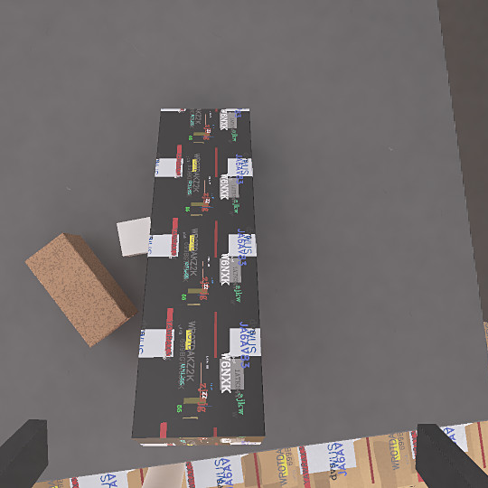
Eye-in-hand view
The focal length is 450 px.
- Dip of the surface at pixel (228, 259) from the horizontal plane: 28 deg
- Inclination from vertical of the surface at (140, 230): 90 deg
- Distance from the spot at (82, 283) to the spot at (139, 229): 0.064 m
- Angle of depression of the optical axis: 87 deg
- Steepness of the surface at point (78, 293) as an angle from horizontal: 0 deg
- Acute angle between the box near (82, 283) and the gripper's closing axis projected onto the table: 52 deg
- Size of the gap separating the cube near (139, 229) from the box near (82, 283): 0.024 m
